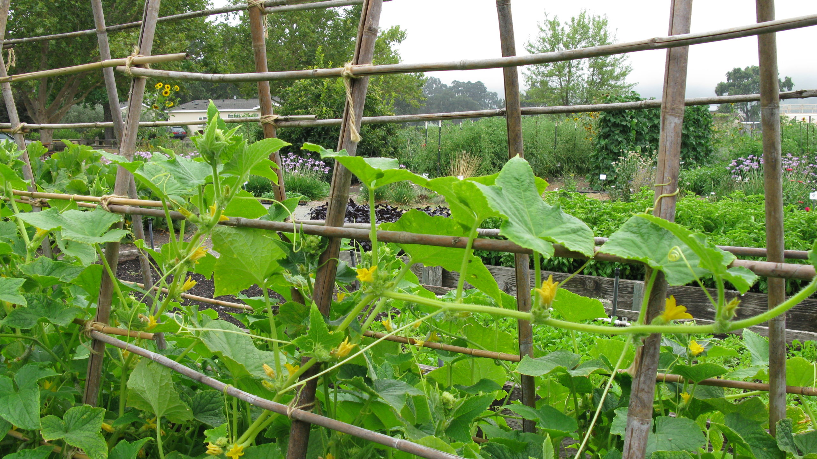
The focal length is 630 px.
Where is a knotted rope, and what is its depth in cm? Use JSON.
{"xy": [350, 101], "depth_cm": 115.2}
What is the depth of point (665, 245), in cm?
86.2
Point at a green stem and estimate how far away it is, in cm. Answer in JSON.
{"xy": [272, 330], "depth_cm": 112.3}
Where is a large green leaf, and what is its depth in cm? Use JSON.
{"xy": [533, 213], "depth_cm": 89.0}
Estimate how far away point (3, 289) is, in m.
1.170
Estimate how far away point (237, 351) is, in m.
1.167
